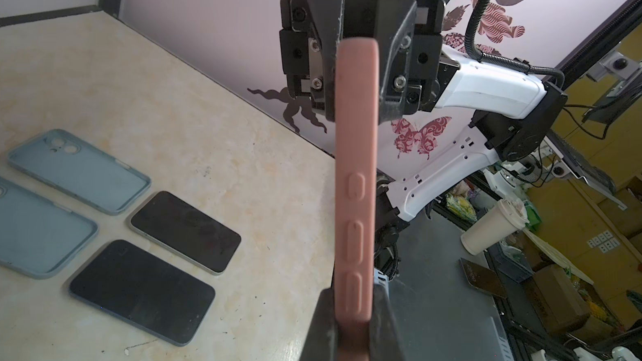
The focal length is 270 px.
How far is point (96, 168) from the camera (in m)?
0.411
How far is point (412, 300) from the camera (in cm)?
59.9
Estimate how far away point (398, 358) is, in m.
0.064
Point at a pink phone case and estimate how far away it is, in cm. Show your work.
Position in the image: (358, 50)
Edges: (335, 220), (374, 220)
Span in pixels = 374 − 335 = 39 px
Actual span ≈ 1.0 cm
Distance = focal length × actual span / span in pixels = 270 × 1.0 / 39 = 6.9 cm
